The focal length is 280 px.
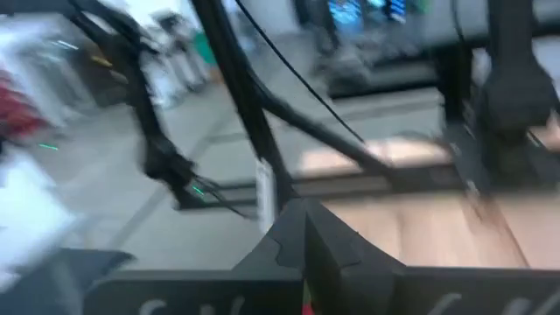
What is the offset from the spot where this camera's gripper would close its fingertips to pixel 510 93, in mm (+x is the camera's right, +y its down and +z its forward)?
(281, -102, 242)

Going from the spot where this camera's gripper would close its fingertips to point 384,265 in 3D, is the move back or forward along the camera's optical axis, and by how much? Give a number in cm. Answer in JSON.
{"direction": "back", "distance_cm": 5.1}

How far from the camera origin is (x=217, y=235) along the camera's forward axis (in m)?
1.75

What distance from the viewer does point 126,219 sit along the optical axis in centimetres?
227.4

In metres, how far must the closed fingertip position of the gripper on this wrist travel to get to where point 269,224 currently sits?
0.39

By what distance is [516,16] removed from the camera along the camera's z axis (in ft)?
1.10

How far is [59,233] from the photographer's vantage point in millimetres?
2363

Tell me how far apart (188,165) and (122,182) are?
2718mm

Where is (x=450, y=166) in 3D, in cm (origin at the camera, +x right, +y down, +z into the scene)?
(29.3, 1.2, 47.9)

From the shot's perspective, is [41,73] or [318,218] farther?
[41,73]

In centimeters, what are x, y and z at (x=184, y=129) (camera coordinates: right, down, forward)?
(-122.4, -38.5, 369.3)

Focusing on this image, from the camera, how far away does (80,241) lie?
221.5cm

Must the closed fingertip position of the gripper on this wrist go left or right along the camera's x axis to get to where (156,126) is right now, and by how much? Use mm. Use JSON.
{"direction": "left", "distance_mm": 263}

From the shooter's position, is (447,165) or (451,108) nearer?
(447,165)

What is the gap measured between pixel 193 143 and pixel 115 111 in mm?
3099

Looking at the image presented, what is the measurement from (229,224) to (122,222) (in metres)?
1.02

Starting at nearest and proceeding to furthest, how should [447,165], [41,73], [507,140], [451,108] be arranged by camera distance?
[507,140] < [447,165] < [451,108] < [41,73]

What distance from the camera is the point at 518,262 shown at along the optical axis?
1.107 feet

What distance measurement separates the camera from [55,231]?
2358 millimetres

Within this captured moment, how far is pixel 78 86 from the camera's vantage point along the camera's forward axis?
4.44m

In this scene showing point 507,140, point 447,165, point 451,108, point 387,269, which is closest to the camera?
point 387,269

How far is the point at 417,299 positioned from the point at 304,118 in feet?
1.44

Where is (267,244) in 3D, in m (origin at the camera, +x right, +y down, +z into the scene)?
(-0.003, 0.021, 0.069)

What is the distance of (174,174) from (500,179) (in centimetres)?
57.9

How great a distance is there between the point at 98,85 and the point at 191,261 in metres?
4.16

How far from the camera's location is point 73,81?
4385mm

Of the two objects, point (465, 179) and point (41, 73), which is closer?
point (465, 179)
